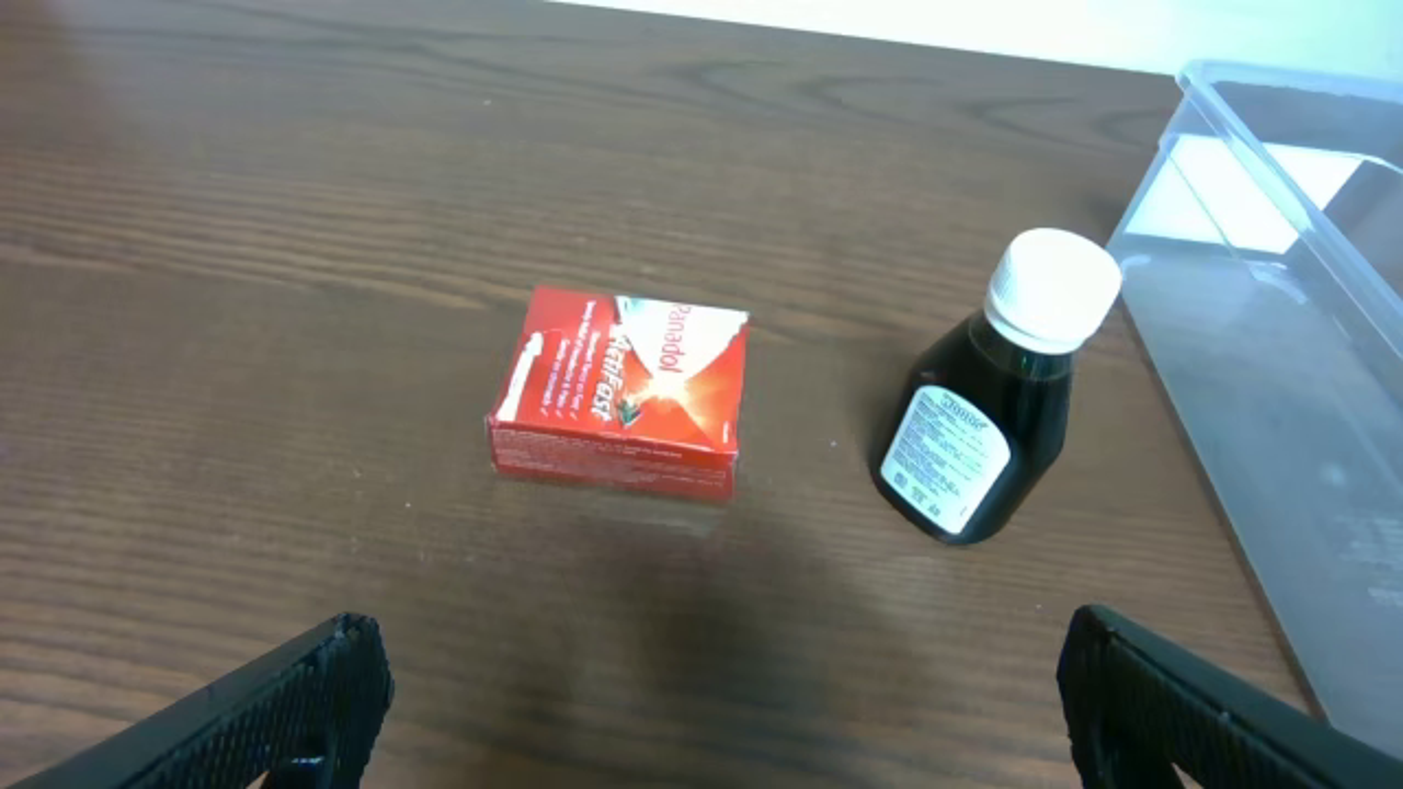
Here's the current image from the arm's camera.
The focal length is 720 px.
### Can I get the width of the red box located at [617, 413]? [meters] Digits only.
0.080

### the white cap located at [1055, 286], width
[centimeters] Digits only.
3.0

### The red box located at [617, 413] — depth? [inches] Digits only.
9.6

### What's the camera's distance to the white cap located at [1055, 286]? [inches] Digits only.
7.2

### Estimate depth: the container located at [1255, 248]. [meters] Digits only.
0.282

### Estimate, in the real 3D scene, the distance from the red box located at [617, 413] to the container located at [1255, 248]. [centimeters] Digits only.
26.1

